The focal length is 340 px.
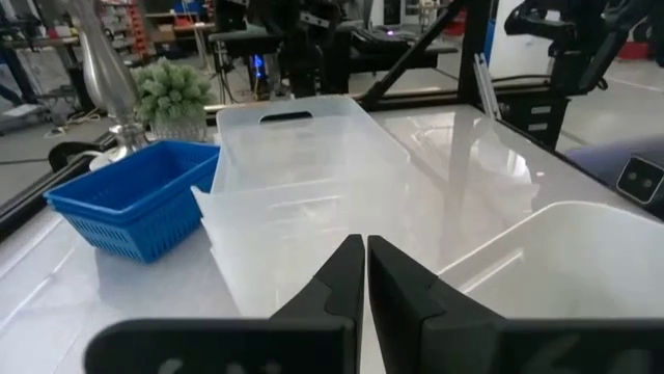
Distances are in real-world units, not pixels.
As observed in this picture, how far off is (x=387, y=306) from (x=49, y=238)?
45.1 centimetres

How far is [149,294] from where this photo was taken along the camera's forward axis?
0.309 m

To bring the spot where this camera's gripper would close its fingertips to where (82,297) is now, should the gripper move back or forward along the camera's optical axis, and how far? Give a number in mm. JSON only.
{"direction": "forward", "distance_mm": 200}

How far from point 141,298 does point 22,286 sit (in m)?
0.124

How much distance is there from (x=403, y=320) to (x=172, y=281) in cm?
31.3

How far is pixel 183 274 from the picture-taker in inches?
12.99

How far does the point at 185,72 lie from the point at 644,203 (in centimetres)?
67.1

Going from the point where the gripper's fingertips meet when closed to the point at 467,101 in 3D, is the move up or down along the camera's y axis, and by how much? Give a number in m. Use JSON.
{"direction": "up", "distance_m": 0.208}

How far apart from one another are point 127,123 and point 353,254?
0.509 m

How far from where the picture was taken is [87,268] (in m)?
0.339

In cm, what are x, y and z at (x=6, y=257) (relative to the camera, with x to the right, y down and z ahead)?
(-34.9, 7.1, 35.4)

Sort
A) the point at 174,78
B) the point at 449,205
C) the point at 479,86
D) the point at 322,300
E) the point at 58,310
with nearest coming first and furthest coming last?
1. the point at 322,300
2. the point at 58,310
3. the point at 449,205
4. the point at 174,78
5. the point at 479,86

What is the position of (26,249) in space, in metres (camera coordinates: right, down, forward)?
(-0.337, 0.065, 0.363)

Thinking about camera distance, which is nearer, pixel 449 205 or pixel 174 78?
pixel 449 205

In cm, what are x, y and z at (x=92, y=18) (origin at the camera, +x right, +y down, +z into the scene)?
(-30.1, -21.4, 41.3)

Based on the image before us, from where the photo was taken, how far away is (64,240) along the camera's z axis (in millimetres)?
374

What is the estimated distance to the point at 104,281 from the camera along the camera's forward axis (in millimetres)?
326

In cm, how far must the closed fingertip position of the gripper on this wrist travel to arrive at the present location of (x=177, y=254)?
30.7

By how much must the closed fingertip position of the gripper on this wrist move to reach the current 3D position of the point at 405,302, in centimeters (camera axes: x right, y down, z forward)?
(0.4, 0.3, -4.3)

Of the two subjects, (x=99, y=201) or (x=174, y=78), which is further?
(x=174, y=78)

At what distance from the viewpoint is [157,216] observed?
0.338 m

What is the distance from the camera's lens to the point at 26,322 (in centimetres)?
28.6

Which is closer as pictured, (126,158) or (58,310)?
(58,310)

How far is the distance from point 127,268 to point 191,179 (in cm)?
11.0

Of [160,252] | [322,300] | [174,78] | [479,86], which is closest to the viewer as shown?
[322,300]

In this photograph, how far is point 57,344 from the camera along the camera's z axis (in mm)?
268

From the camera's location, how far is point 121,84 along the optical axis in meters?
0.460
